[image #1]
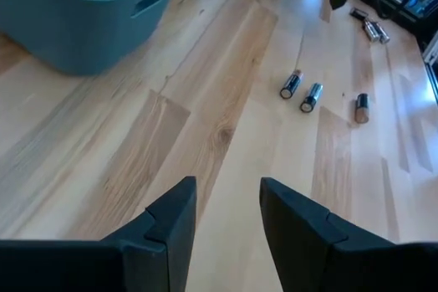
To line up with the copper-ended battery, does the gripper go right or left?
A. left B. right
B
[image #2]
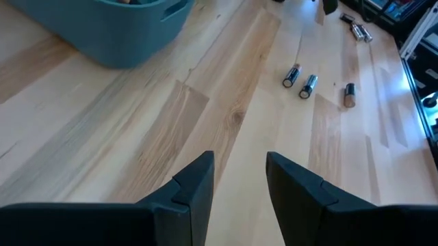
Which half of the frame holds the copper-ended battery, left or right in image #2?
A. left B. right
B
